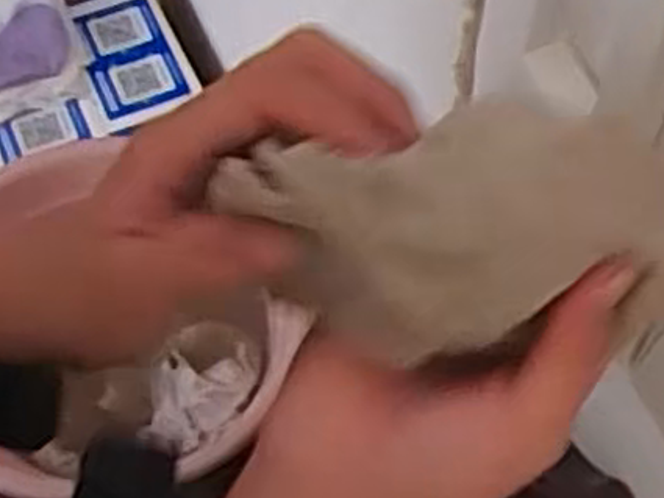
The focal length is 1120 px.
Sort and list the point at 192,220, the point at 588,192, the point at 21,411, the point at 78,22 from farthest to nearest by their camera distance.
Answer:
the point at 78,22, the point at 21,411, the point at 192,220, the point at 588,192

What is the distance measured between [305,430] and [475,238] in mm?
83

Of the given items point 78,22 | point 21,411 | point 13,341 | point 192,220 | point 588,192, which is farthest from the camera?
point 78,22

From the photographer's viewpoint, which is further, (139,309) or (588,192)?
(139,309)

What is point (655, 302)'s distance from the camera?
32.7cm

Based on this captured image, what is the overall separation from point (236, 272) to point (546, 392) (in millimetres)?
100

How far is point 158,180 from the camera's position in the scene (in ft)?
1.162

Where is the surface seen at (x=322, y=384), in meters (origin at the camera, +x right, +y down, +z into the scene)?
(-0.003, 0.041, 0.342)

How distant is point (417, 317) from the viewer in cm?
31.3

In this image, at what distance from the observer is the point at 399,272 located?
0.309 m

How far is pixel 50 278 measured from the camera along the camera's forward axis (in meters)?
0.370

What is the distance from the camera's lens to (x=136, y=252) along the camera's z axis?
1.163 ft

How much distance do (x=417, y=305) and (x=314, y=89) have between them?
0.265 ft

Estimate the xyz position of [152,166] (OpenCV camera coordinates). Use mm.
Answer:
(-55, -25, 355)

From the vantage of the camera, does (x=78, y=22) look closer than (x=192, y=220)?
No

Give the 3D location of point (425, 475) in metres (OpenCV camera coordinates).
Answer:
(0.028, 0.067, 0.330)

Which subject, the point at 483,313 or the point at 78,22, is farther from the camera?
the point at 78,22

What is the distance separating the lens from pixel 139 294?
0.359 m

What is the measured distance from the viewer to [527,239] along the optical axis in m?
0.306

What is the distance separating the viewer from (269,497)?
340 mm

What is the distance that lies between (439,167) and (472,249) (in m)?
0.024

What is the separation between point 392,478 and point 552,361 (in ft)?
0.194
